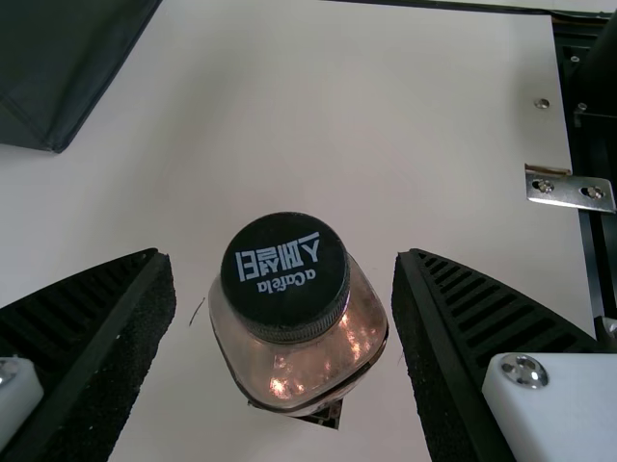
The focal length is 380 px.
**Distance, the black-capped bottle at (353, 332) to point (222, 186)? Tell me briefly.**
~0.229 meters

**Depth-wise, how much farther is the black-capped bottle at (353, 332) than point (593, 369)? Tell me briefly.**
Around 0.068 meters deeper.

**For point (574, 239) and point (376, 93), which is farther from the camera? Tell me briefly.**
I'd go with point (376, 93).

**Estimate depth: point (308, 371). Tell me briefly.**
About 0.129 meters.

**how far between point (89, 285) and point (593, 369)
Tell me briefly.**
roughly 0.112 meters

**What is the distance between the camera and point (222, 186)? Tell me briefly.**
I'd say 0.331 meters.

